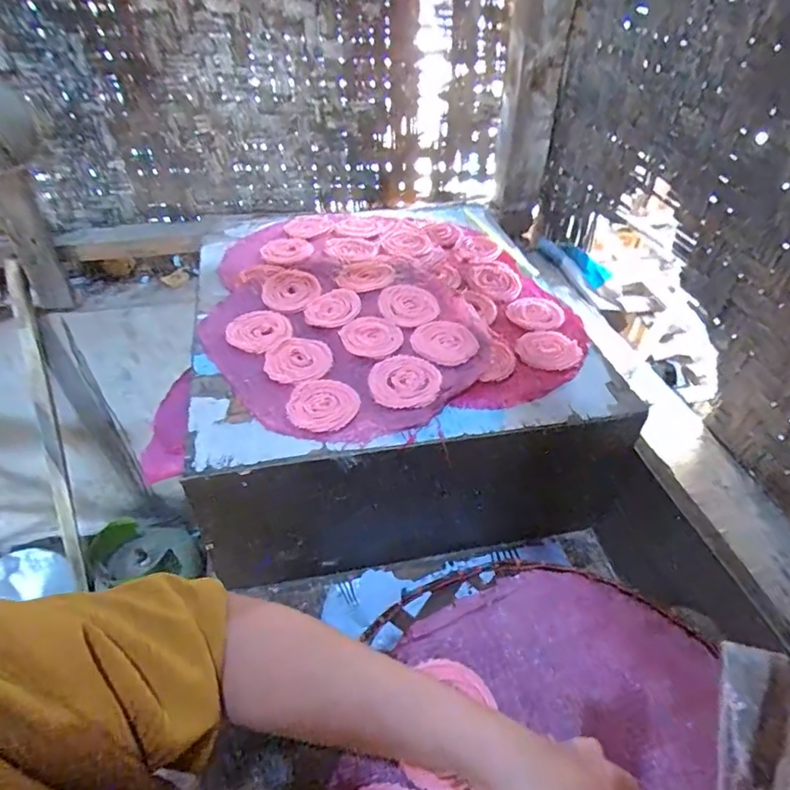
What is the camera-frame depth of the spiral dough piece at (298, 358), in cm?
65.7
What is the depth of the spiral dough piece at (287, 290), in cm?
76.7
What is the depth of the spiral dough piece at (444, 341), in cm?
68.2
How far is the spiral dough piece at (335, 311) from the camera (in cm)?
73.2
